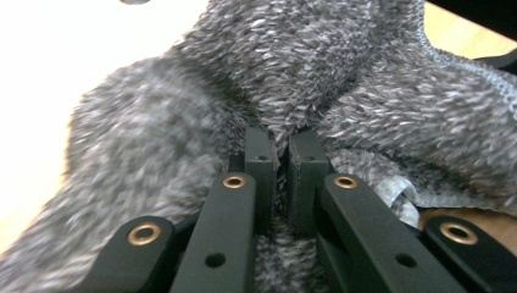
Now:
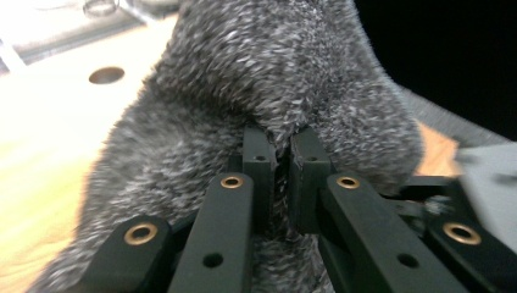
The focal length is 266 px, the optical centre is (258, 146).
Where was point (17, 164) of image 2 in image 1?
[49, 87]
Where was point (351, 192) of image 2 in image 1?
on the gripper
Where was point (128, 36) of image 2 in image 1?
out of view
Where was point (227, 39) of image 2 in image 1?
moved
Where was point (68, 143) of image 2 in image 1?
[100, 66]
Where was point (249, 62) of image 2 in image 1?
moved
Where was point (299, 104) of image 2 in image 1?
moved
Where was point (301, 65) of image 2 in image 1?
moved
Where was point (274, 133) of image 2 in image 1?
moved
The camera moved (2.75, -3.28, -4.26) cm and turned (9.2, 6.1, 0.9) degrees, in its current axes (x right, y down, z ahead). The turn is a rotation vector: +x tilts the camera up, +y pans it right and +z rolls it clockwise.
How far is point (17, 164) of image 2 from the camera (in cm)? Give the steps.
In image 1: (49, 87)
Lens distortion: small
Corrected for the turn = (49, 87) rotated by (-9.2, -6.1, -0.9) degrees = (4, 131)
Parallax in y = 131 - 164 = -33 px
Pixels from centre = 131 - 146 = -15 px
Depth = (focal length · move down - pixels from centre · move ahead) / parallax = (266 · (-3.28) - (-15) · (-4.26)) / (-33) = (-872.48 - 63.9) / (-33) = -936.38 / (-33) = 28.4 cm
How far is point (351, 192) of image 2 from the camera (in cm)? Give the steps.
In image 1: it moves with the camera, so can't triangulate
Depth by eye ≈ 7.3 cm
